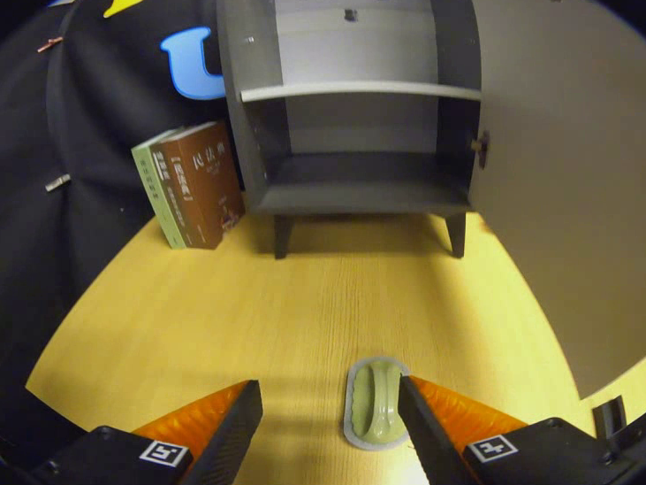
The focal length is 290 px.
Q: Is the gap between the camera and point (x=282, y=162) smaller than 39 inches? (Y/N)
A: Y.
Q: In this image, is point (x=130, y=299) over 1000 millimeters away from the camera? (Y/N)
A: N.
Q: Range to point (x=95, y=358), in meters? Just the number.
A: 0.342
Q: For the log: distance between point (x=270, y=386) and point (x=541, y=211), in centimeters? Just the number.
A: 37.0
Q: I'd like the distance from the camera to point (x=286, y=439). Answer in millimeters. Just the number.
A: 241
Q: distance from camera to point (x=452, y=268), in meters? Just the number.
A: 0.459
